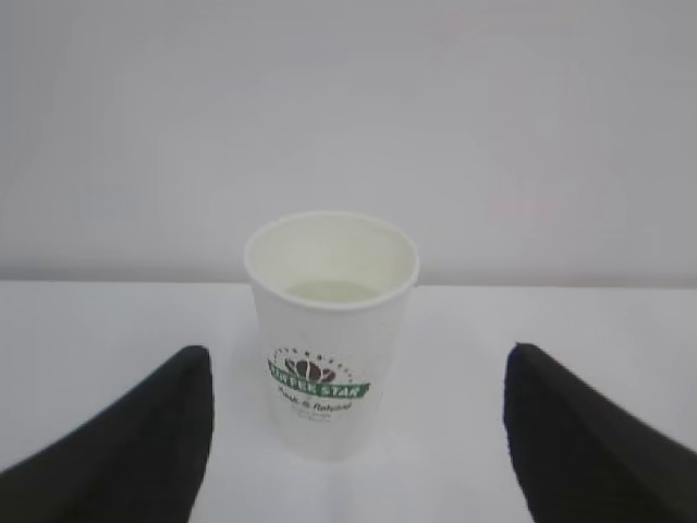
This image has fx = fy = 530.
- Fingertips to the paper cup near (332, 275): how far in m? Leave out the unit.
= 0.187
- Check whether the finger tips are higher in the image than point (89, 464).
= yes
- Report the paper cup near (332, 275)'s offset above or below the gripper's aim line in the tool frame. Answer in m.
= 0.054 down
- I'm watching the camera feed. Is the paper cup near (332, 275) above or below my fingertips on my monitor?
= above
